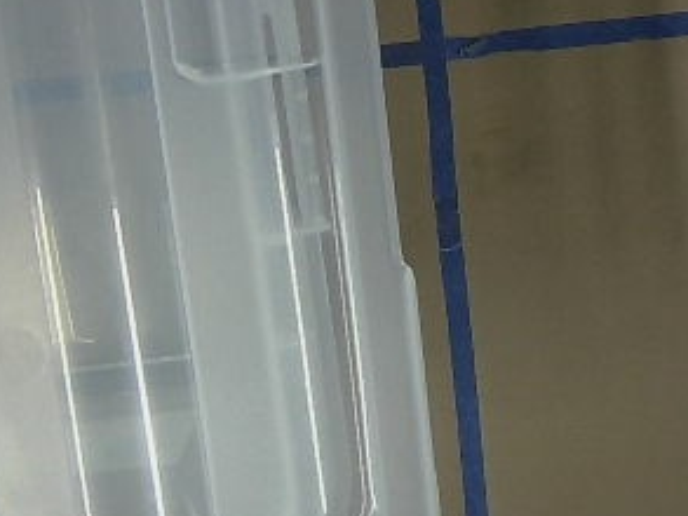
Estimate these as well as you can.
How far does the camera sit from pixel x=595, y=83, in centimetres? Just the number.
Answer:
45.2
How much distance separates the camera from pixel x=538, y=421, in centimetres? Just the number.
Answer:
47.2
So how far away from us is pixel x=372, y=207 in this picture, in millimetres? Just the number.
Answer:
287
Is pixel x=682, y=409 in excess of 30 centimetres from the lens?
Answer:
yes
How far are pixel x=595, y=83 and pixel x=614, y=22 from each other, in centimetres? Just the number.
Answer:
2.6
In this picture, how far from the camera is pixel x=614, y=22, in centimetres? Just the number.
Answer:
44.8
